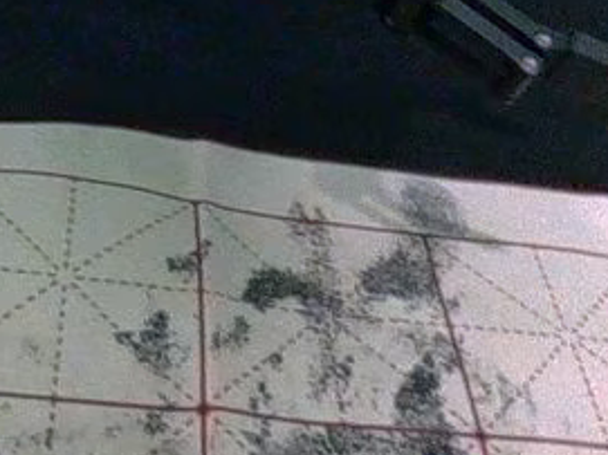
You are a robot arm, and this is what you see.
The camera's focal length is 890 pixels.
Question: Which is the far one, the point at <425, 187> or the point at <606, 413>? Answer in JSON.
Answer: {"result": "point at <425, 187>"}

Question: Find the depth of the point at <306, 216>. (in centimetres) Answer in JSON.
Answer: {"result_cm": 37.1}

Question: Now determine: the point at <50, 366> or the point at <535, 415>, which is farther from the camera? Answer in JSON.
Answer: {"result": "point at <535, 415>"}

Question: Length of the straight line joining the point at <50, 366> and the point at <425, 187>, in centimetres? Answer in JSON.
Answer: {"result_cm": 19.4}

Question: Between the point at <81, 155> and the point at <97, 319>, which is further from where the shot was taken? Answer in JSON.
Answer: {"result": "point at <81, 155>"}

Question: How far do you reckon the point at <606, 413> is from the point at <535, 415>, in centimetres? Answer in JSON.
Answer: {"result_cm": 3.0}

